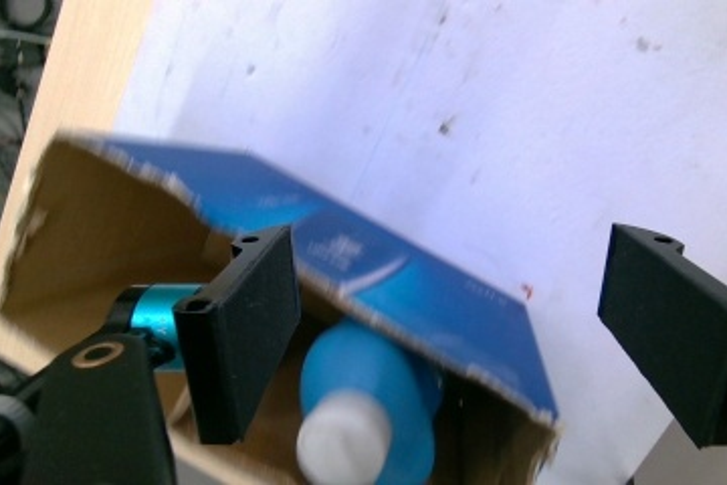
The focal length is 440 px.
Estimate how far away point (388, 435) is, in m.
0.16
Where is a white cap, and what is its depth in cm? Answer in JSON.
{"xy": [344, 431], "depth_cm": 15.4}
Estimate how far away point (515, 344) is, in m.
0.23
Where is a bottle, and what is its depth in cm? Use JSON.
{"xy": [372, 386], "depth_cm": 16.9}
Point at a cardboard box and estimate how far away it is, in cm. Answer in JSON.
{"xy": [136, 209], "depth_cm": 25.3}
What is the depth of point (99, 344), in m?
0.07
